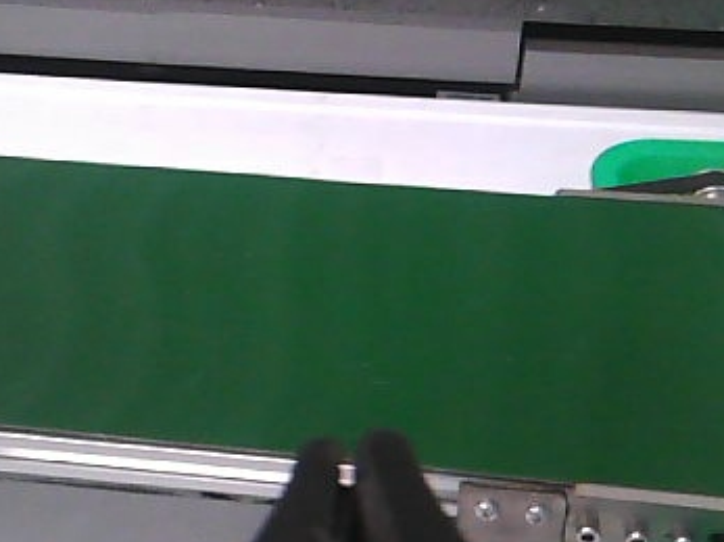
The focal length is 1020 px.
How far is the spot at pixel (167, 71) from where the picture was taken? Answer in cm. 63
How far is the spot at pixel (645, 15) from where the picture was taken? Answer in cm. 57
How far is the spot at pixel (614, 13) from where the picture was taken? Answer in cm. 57
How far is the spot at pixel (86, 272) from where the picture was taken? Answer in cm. 40
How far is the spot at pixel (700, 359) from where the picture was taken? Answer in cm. 36
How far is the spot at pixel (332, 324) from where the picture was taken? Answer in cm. 38
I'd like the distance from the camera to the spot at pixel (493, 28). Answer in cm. 59
